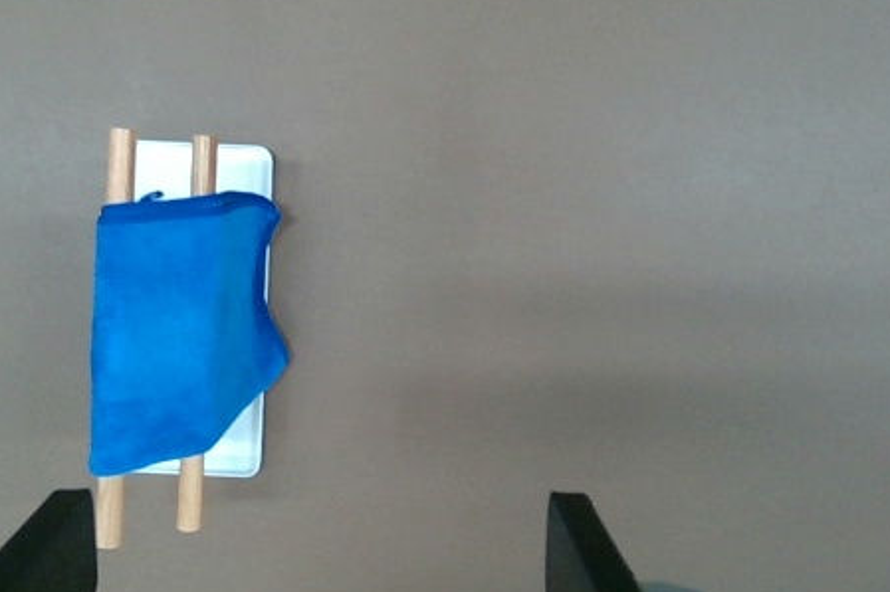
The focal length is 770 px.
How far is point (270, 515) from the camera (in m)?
0.575
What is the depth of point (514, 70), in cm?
56.5
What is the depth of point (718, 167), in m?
0.571
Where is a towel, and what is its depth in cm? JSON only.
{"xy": [189, 347], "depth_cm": 45.1}
